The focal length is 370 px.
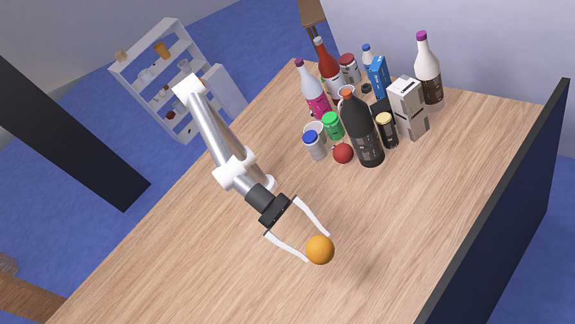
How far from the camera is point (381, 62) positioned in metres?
1.296

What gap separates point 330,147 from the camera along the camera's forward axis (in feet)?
4.472

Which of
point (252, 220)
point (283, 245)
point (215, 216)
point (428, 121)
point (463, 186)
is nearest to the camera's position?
point (283, 245)

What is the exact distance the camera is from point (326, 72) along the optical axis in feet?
4.499

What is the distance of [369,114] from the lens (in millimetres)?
1099

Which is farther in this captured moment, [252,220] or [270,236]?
[252,220]

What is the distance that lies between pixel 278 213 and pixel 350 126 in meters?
0.376

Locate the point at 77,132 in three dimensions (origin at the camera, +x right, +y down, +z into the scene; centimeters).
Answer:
(-131.0, -18.2, 229.4)

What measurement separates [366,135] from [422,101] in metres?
0.210

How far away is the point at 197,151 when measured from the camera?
9.111 ft

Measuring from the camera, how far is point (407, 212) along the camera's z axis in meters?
1.093

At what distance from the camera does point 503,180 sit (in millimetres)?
919

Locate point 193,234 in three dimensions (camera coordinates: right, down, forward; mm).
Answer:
(-356, 274, 1395)

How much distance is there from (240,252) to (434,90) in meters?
0.842

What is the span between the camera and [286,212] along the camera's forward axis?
1.277 meters

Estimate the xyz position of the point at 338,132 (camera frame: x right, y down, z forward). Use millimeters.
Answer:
(187, -110, 1351)

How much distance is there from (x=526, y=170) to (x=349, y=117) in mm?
501

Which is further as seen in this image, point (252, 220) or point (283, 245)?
point (252, 220)

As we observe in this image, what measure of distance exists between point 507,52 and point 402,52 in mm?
479

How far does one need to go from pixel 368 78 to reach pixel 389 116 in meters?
0.375

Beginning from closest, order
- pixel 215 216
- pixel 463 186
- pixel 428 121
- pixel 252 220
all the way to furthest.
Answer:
pixel 463 186 < pixel 428 121 < pixel 252 220 < pixel 215 216

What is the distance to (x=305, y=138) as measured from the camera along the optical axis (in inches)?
50.93
